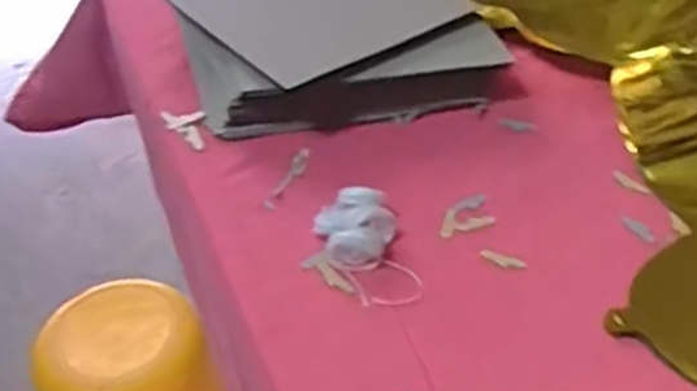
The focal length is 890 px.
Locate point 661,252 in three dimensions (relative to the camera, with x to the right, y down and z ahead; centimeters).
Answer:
(19.1, 3.5, 53.8)

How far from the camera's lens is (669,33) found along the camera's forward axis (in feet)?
2.145

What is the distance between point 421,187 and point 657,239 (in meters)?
0.150

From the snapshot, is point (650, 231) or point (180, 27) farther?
point (180, 27)

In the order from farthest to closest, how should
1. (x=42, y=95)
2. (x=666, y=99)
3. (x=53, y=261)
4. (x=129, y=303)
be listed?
(x=53, y=261) > (x=129, y=303) > (x=42, y=95) > (x=666, y=99)

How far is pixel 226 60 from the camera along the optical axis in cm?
59.4

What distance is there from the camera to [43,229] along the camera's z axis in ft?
5.562

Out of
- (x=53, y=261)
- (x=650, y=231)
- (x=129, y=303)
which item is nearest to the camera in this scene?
(x=650, y=231)

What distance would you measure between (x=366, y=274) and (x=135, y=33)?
0.301m

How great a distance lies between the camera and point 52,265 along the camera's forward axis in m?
1.655

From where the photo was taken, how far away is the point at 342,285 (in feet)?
1.655

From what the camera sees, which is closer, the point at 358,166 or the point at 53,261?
the point at 358,166

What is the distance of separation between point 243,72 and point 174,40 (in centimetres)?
11.3

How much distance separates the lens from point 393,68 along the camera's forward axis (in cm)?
60.9

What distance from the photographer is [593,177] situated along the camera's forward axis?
58.9 centimetres

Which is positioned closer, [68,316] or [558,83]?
[558,83]

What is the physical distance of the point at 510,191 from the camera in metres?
0.576

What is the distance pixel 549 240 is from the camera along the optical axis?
1.785 ft

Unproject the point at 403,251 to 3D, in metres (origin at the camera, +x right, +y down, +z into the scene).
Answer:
(0.033, 0.033, 0.529)

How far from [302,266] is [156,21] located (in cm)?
26.9

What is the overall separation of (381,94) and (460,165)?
0.075 metres

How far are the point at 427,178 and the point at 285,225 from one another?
0.101 m

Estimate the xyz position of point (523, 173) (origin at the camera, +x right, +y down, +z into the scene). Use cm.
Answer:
(11.7, -1.5, 59.0)
